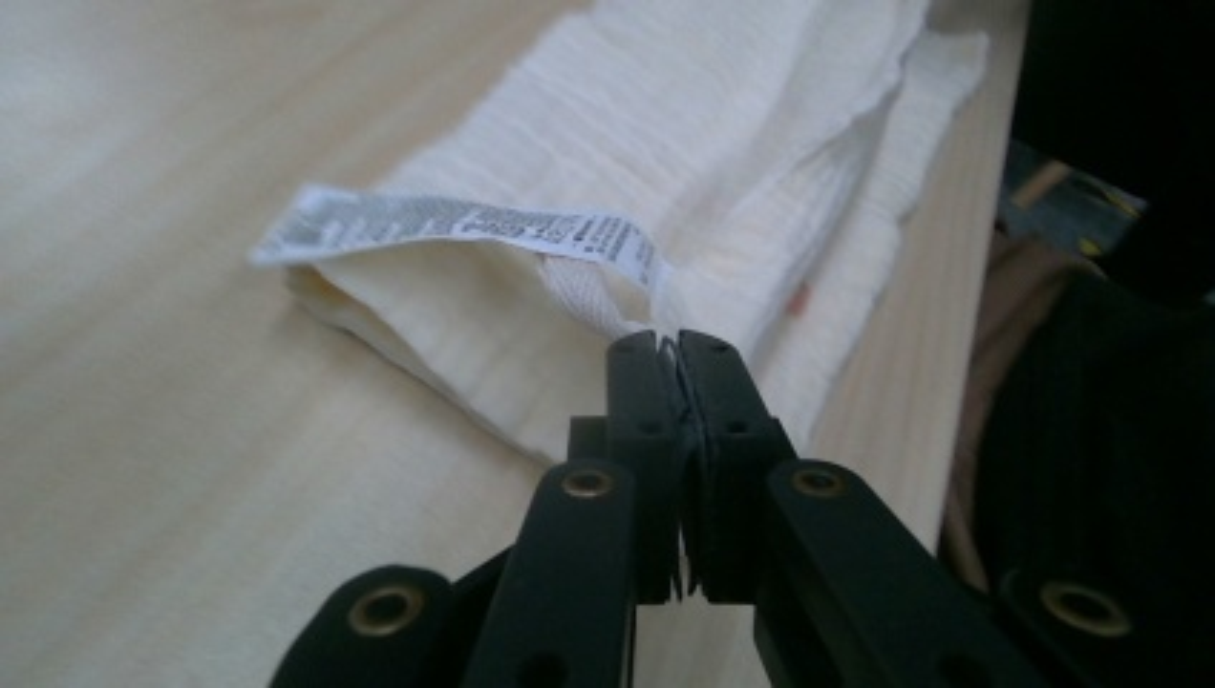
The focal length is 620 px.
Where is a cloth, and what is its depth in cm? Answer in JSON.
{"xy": [726, 121], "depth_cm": 22.3}
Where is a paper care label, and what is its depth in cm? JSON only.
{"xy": [336, 222], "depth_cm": 15.0}
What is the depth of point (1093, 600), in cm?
5.4
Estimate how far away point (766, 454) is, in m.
0.08
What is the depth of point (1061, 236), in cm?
138.8
